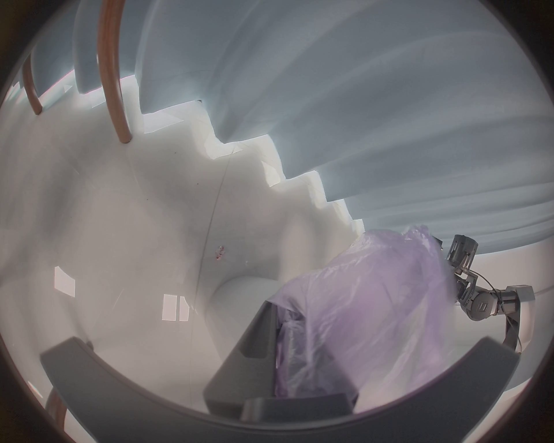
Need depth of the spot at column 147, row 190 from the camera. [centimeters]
22.5 cm
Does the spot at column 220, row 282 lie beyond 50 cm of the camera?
No
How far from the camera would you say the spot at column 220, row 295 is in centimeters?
26.7 cm
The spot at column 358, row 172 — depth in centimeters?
41.4 cm
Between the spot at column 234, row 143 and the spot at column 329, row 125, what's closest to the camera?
The spot at column 329, row 125
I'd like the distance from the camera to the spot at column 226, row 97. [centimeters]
21.2 cm
